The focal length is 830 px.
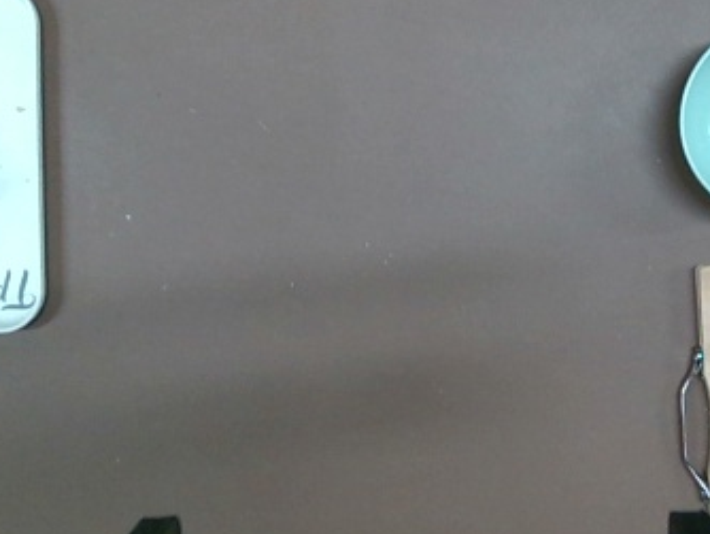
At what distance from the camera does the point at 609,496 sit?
23.71 inches

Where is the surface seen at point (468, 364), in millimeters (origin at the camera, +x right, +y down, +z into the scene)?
(86, 73, 612)

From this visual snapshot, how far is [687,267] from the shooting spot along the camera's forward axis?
571 millimetres

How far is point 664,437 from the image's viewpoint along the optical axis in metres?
0.59

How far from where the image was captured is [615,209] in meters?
0.58

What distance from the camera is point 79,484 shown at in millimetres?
686

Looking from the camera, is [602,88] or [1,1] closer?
[602,88]

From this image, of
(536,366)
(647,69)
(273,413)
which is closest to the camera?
(647,69)

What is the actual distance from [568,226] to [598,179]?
0.04m

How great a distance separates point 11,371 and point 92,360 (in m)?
0.07

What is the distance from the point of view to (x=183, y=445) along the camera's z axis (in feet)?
2.18

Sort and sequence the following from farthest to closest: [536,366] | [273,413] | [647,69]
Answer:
[273,413]
[536,366]
[647,69]

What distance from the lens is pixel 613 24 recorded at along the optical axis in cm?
56.1

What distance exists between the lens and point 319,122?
24.15 inches

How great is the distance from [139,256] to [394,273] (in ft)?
0.64

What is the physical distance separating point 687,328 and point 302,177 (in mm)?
305

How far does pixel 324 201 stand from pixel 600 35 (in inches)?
9.26

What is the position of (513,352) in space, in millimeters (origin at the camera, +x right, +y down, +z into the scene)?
(118, 63, 604)

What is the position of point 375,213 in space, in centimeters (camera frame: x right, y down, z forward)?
(1.6, -4.0, 61.3)

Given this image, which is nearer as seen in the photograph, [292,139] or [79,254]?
[292,139]

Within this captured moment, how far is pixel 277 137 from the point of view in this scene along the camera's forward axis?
0.62 metres

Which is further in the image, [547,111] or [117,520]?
[117,520]

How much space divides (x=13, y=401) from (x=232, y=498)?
18.7cm
